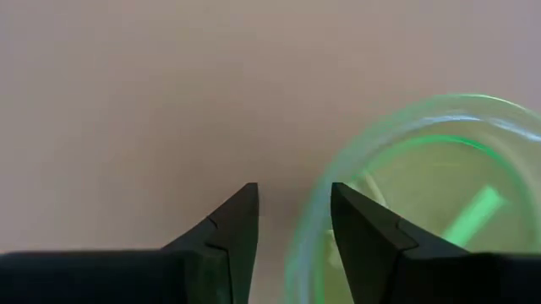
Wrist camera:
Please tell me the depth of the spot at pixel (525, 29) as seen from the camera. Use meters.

around 0.128 metres

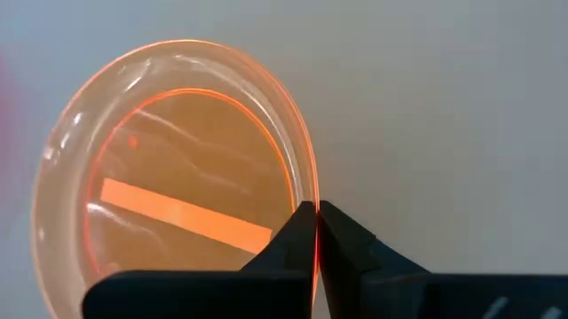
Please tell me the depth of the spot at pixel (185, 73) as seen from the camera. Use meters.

around 0.143 metres

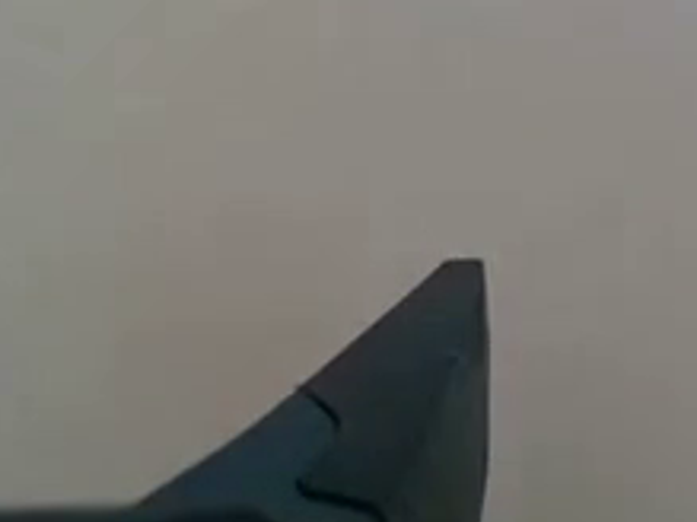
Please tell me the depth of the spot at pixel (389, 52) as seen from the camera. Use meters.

around 0.171 metres

